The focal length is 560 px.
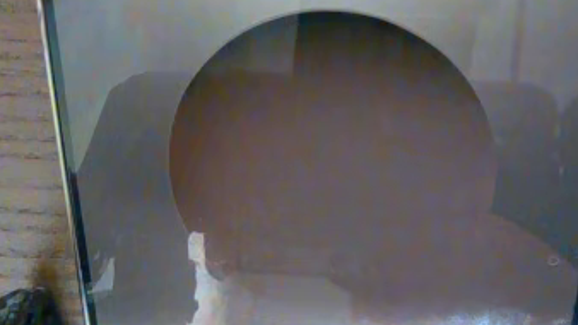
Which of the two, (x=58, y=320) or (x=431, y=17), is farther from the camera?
(x=58, y=320)

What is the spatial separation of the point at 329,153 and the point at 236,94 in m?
0.015

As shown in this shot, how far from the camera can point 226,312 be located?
89 millimetres

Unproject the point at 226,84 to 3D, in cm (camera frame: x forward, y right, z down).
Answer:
(7.6, -0.8, -1.1)

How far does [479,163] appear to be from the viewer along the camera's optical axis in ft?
0.250

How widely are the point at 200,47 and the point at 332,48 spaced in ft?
0.057

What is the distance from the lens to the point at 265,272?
0.086m

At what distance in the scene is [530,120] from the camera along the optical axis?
0.240ft

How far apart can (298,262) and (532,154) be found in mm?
38

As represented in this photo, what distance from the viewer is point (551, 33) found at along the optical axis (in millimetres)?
68

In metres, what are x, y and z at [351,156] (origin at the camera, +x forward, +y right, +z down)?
(0.078, 0.009, -0.001)

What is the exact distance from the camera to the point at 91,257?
0.091m

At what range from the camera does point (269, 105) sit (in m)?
0.077

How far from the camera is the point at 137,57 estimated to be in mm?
76

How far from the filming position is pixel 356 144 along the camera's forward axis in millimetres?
77

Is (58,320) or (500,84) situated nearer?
(500,84)

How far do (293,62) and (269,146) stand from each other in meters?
0.012

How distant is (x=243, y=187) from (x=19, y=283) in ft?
0.158

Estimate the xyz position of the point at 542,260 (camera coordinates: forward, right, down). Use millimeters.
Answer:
(81, 38, 15)

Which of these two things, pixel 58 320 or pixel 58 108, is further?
pixel 58 320

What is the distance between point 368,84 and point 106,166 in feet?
0.129
